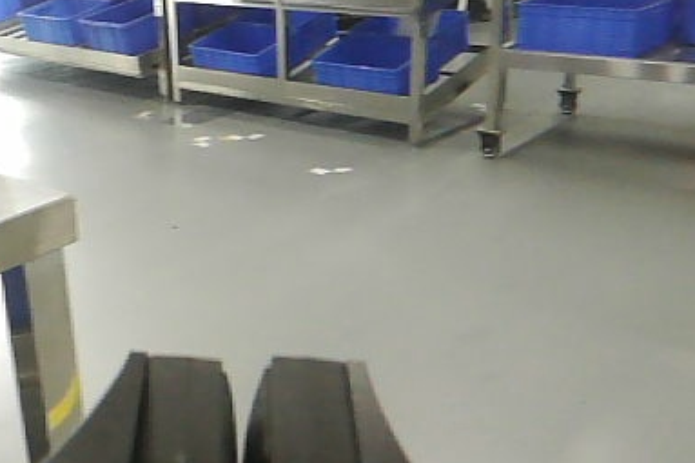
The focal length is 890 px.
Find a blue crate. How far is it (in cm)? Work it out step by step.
Location: (587, 17)
Edges: (520, 16), (676, 23)
Span in the image = √((676 - 520)² + (23 - 16)²) = 156 px
True span ≈ 48.1 cm
Depth = focal length × true span / span in the image = 890 × 48.1 / 156 = 274.4 cm
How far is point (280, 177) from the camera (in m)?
2.972
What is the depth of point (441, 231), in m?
2.477
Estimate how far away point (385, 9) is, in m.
3.144
